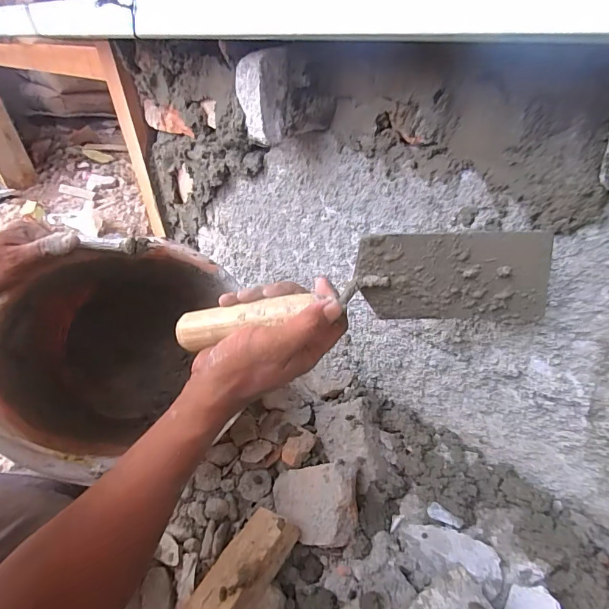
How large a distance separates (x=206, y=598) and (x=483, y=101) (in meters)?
0.511

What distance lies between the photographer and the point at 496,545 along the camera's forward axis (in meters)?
0.387

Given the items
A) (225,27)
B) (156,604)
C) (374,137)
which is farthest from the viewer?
(156,604)

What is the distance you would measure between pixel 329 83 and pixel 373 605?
457 millimetres

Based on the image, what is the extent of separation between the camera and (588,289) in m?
0.301

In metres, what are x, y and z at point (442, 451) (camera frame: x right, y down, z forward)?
(0.159, 0.170, 0.469)

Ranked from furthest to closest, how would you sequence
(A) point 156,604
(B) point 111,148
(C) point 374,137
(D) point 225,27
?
1. (B) point 111,148
2. (A) point 156,604
3. (C) point 374,137
4. (D) point 225,27

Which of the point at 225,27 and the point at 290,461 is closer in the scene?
the point at 225,27

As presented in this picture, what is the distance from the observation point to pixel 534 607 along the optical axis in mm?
332

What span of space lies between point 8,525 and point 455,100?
1.754 ft

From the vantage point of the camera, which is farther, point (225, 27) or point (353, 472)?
point (353, 472)

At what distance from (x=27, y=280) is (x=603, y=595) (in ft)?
1.978

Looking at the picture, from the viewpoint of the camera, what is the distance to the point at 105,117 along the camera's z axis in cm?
179.6

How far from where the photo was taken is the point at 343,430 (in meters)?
0.501

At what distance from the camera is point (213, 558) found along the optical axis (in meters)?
0.461

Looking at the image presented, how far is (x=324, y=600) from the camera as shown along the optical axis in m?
0.401

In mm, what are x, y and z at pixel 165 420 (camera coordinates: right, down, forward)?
(-104, 86, 303)

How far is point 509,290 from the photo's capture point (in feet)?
1.000

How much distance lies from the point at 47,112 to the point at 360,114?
198.0 centimetres

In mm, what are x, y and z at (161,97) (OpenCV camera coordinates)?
(-190, -274, 538)

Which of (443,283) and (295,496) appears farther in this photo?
(295,496)

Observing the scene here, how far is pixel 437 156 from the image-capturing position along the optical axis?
1.086 feet

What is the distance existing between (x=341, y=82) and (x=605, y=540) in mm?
491
